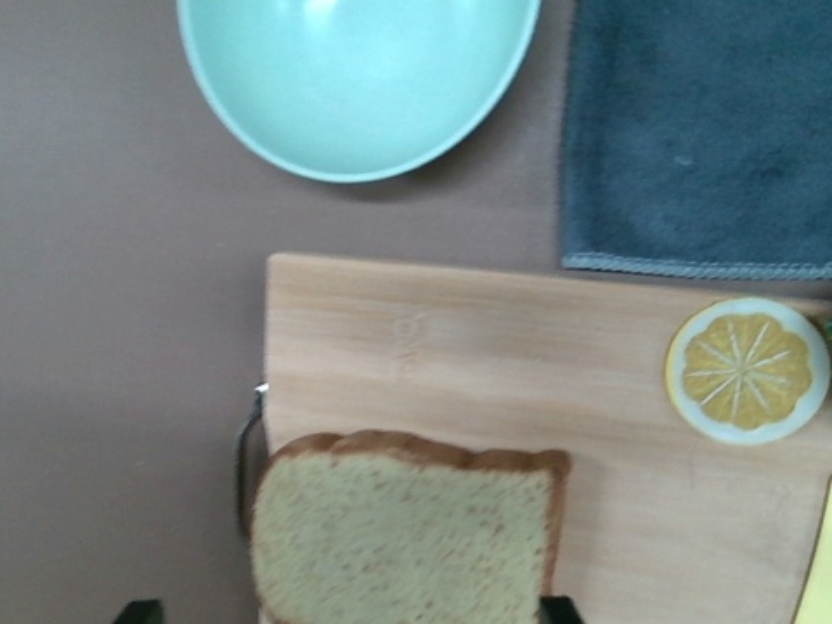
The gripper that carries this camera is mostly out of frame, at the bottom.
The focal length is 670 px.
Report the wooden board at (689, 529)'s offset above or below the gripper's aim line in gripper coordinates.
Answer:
down 0.9 inches
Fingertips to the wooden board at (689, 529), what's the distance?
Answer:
7.0 inches
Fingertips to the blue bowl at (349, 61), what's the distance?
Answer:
8.5 inches
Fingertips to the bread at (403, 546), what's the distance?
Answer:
5.5 inches
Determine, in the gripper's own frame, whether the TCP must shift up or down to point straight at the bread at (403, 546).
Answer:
down
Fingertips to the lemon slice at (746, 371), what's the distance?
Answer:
7.2 inches
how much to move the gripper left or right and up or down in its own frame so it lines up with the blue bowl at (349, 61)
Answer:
left 0.3 inches, then up 6.8 inches
